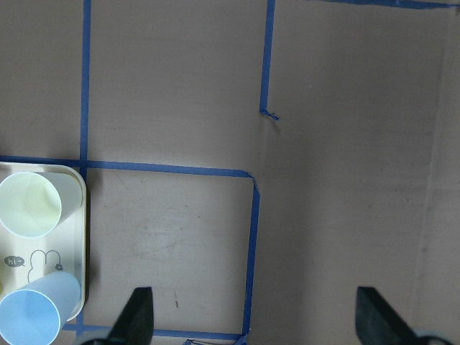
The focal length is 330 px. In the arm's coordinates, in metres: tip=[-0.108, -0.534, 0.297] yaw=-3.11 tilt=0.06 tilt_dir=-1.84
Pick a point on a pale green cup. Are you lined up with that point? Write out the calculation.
Pale green cup: pixel (29, 205)
Spot straight below the gripper: (238, 203)
Offset right in the picture ~ -0.280 m
Offset up in the picture ~ 0.005 m
Picture right, in the arm's axes = (cos(yaw), sin(yaw)) = (cos(-3.11), sin(-3.11)) = (-1.000, -0.032)
Picture up, in the arm's axes = (-sin(yaw), cos(yaw)) = (0.032, -1.000)
Move = offset right * picture right + offset up * picture up = -0.280 * (-1.000, -0.032) + 0.005 * (0.032, -1.000) = (0.280, 0.004) m
Goal = tip + move = (-0.108, -0.534) + (0.280, 0.004) = (0.172, -0.530) m
Distance to move = sqrt(0.280**2 + 0.004**2) = 0.280 m
Lined up (within 0.02 m)? 0.280 >= 0.02, so no
